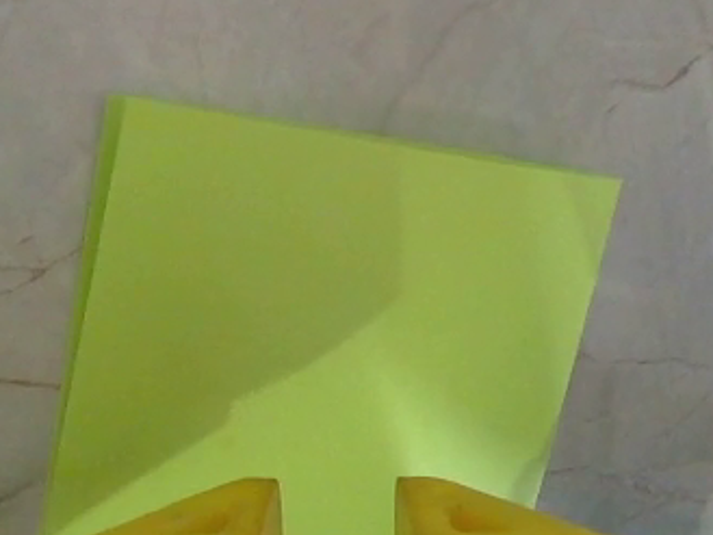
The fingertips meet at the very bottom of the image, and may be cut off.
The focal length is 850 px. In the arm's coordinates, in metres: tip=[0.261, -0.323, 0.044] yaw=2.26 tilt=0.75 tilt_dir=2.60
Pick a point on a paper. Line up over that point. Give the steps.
Paper: at (334, 312)
Going straight down, the gripper lands at: (218, 445)
Gap right in the picture ≈ 0.018 m
Gap up in the picture ≈ 0.014 m
Picture right, in the arm's axes = (cos(yaw), sin(yaw)) = (cos(2.26), sin(2.26)) = (-0.636, 0.772)
Picture up, in the arm's axes = (-sin(yaw), cos(yaw)) = (-0.772, -0.636)
Move = gap right * picture right + gap up * picture up = 0.018 * (-0.636, 0.772) + 0.014 * (-0.772, -0.636) = (-0.022, 0.005) m
Target = tip + move = (0.261, -0.323) + (-0.022, 0.005) = (0.239, -0.318) m
Distance to move = sqrt((-0.022)^2 + 0.005^2) = 0.023 m
Lined up already (within 0.02 m)? 0.023 >= 0.02, so no
